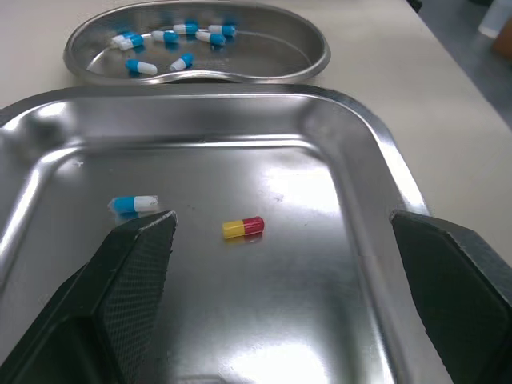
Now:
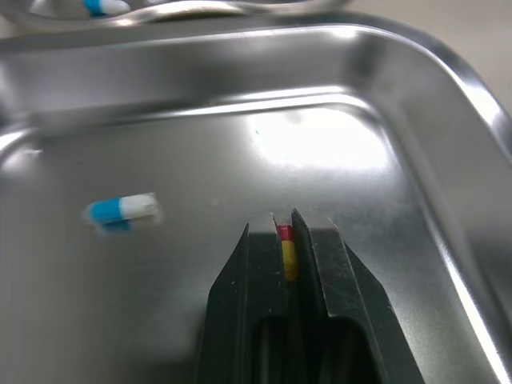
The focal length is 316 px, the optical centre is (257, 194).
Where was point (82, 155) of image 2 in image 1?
[112, 168]
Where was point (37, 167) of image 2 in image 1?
[80, 173]
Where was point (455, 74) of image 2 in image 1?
[374, 131]
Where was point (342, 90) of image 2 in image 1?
[301, 137]
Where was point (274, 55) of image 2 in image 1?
[253, 110]
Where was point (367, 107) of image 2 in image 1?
[317, 150]
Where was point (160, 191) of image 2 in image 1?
[163, 196]
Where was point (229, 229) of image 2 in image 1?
[206, 223]
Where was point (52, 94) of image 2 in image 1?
[97, 125]
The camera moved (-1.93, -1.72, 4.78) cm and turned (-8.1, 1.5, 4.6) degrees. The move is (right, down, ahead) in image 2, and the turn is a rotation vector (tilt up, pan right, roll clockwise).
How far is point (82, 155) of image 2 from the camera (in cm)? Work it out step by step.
In image 1: (112, 168)
Lens distortion: small
Without the rotation = (112, 168) rotated by (8.1, -1.5, -4.6) degrees = (95, 134)
Parallax in y = 134 - 155 = -21 px
Pixels from centre = 134 - 194 = -60 px
Depth = (focal length * move down - pixels from centre * move ahead) / parallax = (316 * (-1.72) - (-60) * 4.78) / (-21) = (-543.52 - (-286.8)) / (-21) = -256.72 / (-21) = 12.2 cm
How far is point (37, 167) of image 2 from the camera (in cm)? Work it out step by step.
In image 1: (80, 173)
Lens distortion: small
Without the rotation = (80, 173) rotated by (8.1, -1.5, -4.6) degrees = (63, 142)
Parallax in x = 63 - 37 = 26 px
Pixels from centre = 63 - 257 = -194 px
Depth = (focal length * move right - pixels from centre * move ahead) / parallax = (316 * (-1.93) - (-194) * 4.78) / 26 = (-609.88 - (-927.32)) / 26 = 317.44 / 26 = 12.2 cm
